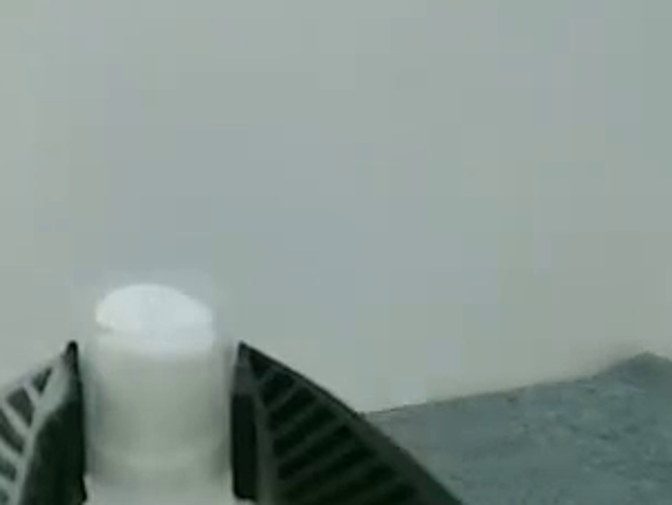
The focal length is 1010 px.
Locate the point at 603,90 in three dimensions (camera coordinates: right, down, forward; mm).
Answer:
(185, -113, 726)

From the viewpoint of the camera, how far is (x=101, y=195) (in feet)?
1.758

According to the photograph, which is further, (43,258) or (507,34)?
(507,34)

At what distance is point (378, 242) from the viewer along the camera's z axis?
65.4cm

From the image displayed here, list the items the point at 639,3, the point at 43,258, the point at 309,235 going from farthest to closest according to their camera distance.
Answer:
1. the point at 639,3
2. the point at 309,235
3. the point at 43,258

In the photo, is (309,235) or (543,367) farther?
(543,367)

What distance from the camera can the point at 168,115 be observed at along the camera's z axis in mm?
545

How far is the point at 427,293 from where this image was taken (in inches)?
27.24

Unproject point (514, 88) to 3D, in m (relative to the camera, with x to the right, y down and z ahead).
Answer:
(0.117, -0.108, 0.678)

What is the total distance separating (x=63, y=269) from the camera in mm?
536

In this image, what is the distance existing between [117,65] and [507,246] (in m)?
0.322

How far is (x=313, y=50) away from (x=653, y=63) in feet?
0.940

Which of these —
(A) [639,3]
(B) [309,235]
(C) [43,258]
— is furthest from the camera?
(A) [639,3]

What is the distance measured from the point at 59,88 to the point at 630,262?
47.7 cm

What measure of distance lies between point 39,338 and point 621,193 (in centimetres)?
44.5

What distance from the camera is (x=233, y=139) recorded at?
0.572 meters

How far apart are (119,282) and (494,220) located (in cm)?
27.4

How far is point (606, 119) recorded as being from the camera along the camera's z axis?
29.01 inches

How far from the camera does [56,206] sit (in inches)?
20.62

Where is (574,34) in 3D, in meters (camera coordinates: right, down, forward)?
(0.158, -0.146, 0.693)

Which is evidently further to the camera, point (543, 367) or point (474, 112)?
point (543, 367)

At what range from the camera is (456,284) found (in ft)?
2.309

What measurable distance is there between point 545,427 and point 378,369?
123 millimetres
